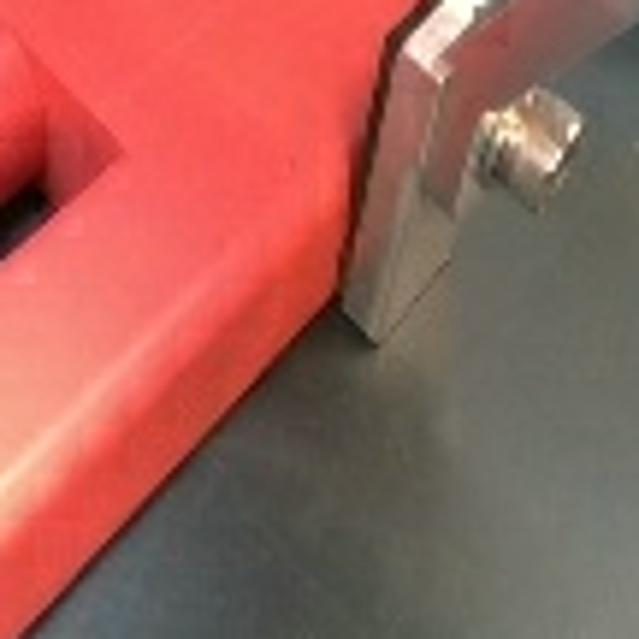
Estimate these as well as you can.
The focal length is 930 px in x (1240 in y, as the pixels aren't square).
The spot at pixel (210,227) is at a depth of 12.5 cm.
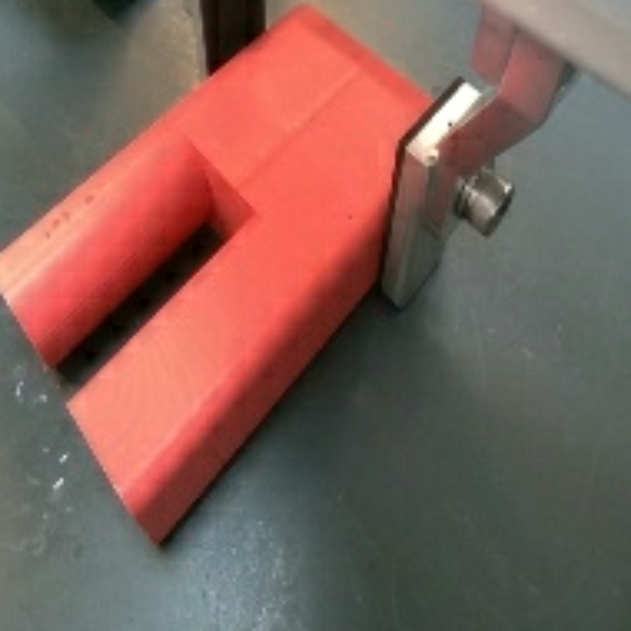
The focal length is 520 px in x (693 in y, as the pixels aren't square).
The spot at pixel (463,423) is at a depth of 12.4 cm.
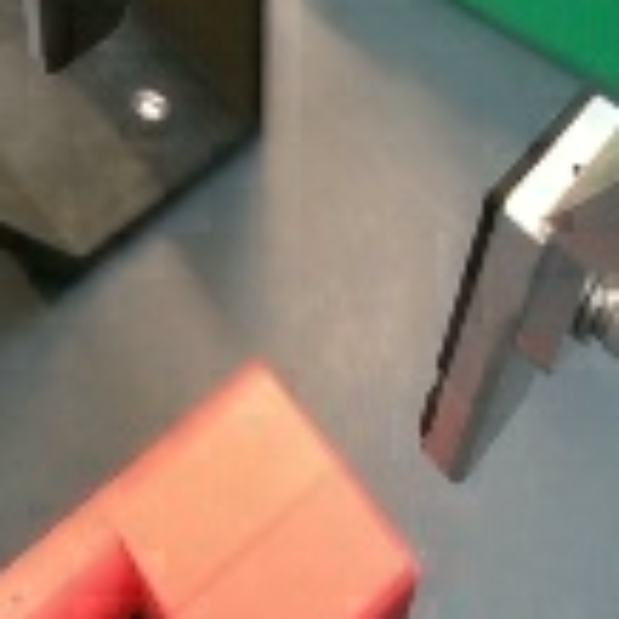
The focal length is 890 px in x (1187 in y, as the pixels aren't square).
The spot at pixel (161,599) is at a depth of 19.5 cm.
